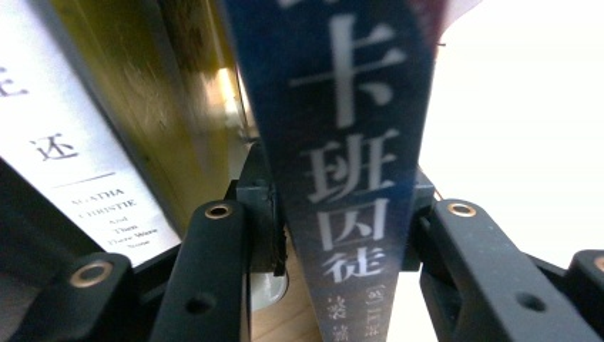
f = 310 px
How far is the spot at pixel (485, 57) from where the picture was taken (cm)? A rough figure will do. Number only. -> 24
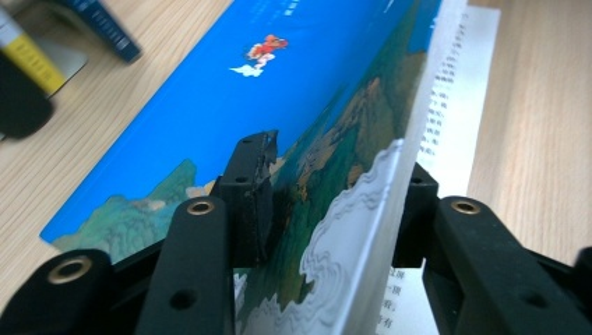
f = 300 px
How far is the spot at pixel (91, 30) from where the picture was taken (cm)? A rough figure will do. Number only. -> 20
